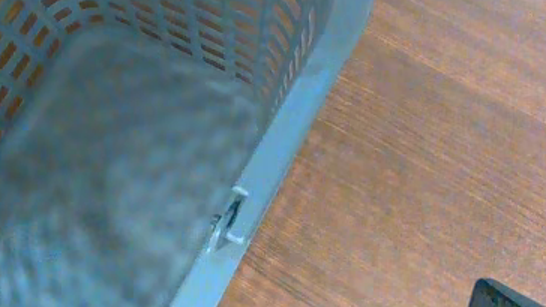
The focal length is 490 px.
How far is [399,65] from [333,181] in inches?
5.62

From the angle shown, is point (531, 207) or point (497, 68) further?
point (497, 68)

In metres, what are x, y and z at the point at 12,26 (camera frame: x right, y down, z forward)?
(-0.223, -0.109, 0.396)

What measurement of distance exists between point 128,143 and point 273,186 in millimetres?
301

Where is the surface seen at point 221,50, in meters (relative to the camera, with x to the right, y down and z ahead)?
(-0.047, -0.094, 0.436)

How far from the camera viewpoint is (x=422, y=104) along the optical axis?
0.506 metres

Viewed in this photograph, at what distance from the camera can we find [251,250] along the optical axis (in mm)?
473

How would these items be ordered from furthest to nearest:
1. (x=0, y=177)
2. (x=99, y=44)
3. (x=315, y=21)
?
(x=99, y=44) > (x=0, y=177) > (x=315, y=21)

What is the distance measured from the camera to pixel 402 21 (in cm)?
52.8

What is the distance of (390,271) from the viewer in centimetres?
46.9

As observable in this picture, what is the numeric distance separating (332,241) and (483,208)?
14.7cm

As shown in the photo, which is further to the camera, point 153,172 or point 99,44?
point 99,44

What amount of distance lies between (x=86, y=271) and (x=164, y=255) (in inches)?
2.91

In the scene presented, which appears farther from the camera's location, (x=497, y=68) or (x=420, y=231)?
(x=497, y=68)

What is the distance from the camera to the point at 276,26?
335 millimetres

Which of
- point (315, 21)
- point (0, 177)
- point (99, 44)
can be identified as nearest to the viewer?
point (315, 21)

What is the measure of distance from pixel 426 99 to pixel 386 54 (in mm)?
63

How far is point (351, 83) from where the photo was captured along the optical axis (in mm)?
512

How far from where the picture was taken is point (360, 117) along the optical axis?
0.503m

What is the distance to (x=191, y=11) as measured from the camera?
1.277 feet

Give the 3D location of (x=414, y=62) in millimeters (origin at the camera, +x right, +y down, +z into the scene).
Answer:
(146, -95, 517)

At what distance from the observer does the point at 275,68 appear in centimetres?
39.1

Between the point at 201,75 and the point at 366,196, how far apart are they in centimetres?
20.1
